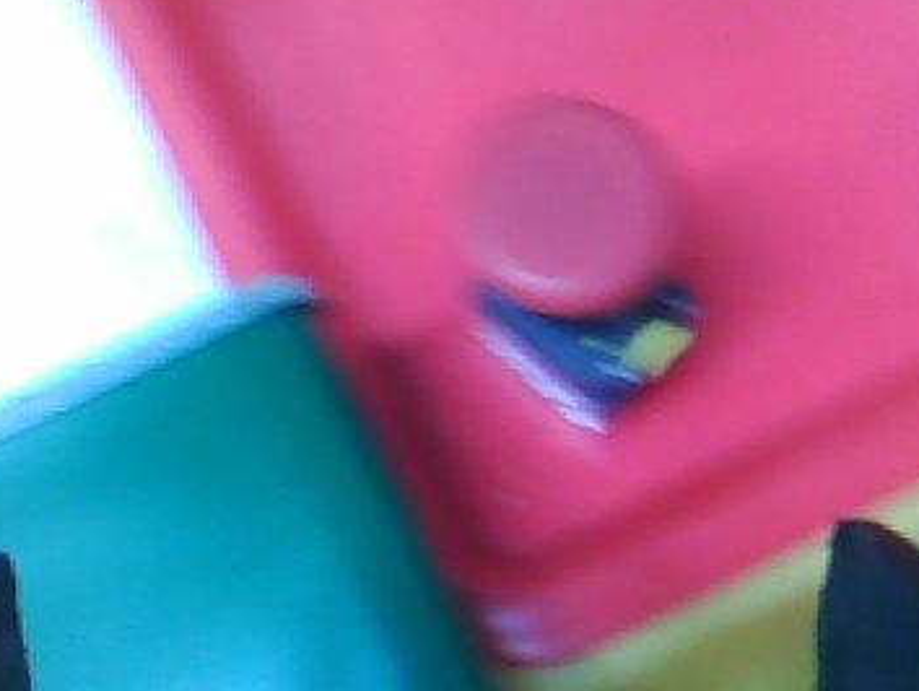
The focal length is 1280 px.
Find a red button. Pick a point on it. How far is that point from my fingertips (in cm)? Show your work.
Where the fingertips would meet: pixel (442, 638), depth ≈ 11.7 cm
Red button: pixel (569, 198), depth ≈ 21.6 cm
Forward = object depth − fingertip depth = 21.6 − 11.7 = 9.9 cm
Right of the fingertips ≈ 2.4 cm
Down from the fingertips ≈ -4.7 cm
Total distance = √(forward² + right² + down²) = √(9.9² + 2.4² + (-4.7)²) = 11.2 cm
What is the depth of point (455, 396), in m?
0.29
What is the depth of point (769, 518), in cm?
24.2
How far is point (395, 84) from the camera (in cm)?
31.8
